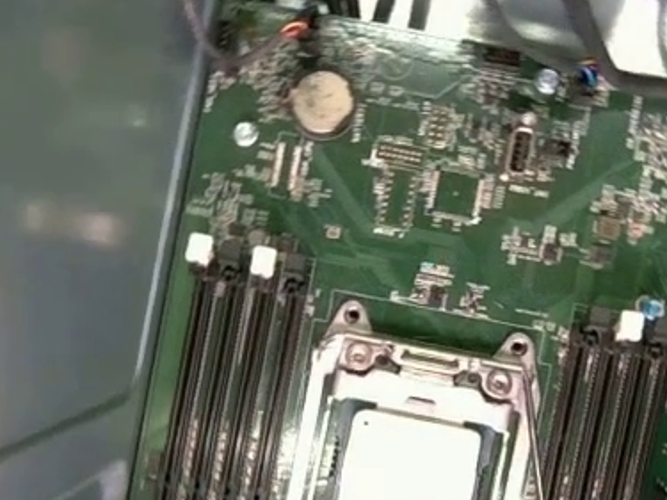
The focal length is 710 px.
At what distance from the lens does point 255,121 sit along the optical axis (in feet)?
0.79

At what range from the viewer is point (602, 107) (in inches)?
8.96

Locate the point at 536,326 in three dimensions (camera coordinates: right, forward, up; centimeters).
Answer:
(6.7, 22.8, -2.5)

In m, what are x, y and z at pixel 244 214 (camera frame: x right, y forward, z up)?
(-0.029, 0.238, 0.012)

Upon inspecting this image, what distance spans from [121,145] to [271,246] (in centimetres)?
6.3

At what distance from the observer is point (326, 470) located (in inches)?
9.12

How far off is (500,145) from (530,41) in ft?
0.14

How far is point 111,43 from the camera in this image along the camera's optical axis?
175 millimetres

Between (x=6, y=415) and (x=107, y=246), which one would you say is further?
(x=107, y=246)

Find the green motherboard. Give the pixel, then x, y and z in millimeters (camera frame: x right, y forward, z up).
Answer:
(438, 180), at (35, 232, 23)

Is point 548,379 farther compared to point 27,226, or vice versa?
point 548,379

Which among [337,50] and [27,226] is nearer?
[27,226]

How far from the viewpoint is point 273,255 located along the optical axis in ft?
0.72

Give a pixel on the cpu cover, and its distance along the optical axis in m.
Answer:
[326, 438], 0.229 m

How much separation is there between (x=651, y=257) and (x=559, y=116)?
0.182 ft

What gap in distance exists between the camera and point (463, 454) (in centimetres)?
22.1

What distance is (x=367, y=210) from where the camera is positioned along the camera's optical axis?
0.23 meters

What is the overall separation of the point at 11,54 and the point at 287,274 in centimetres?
10.5

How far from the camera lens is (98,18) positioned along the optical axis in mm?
167
